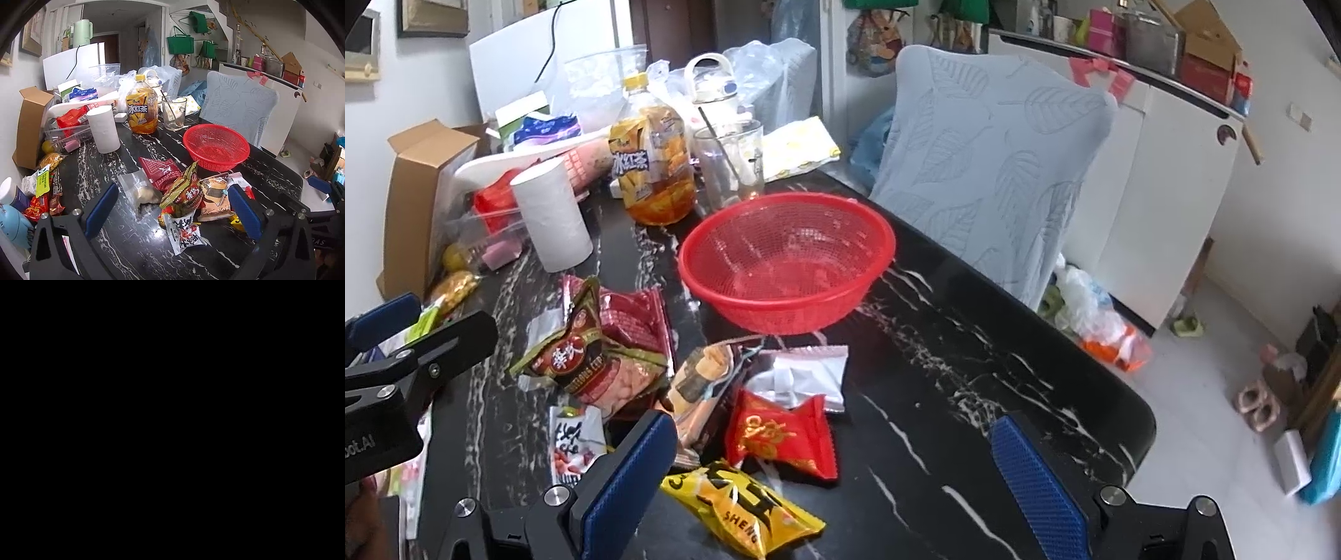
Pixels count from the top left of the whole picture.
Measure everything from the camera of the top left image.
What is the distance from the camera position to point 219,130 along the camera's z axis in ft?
1.28

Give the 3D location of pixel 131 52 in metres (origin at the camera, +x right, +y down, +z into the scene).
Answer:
(-0.978, -2.269, 2.514)

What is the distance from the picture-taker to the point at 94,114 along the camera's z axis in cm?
28.9

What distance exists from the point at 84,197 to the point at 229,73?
6.127 ft

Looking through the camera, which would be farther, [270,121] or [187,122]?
[270,121]

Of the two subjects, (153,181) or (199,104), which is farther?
(199,104)

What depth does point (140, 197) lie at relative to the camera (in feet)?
0.72

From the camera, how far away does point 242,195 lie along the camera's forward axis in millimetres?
86

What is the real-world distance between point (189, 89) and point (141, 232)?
5.933 ft

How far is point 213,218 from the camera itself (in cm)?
20.1

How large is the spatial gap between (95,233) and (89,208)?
0.056 feet

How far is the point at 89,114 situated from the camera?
11.42 inches

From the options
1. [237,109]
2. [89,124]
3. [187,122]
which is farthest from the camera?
[237,109]

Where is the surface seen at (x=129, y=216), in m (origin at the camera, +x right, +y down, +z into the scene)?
(-0.082, 0.134, 0.219)

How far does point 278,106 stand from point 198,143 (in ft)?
4.75

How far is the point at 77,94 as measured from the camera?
0.44 metres

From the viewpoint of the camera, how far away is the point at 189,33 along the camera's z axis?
1639 millimetres
